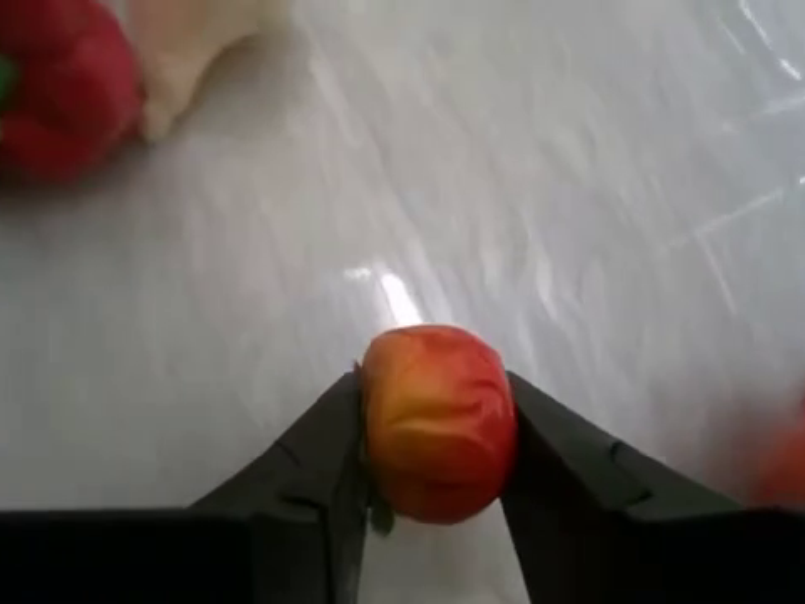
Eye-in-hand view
[request] Width of the small red-and-yellow fruit at (438, 421) please. Answer in cm.
[reply] 2.3 cm
[request] Out of the small red-and-yellow fruit at (438, 421) and the garlic bulb at (195, 52), which is closer in?
[reply] The small red-and-yellow fruit
